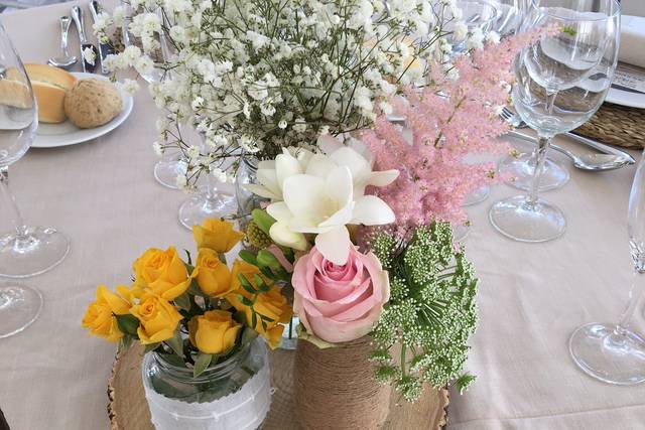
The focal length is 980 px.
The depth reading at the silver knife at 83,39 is 141.5 cm.
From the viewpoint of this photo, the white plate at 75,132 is 125.4 cm away.
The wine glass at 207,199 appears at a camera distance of 118.1 cm.
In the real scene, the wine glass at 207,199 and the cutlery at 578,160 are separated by 46.0 cm, point to point.
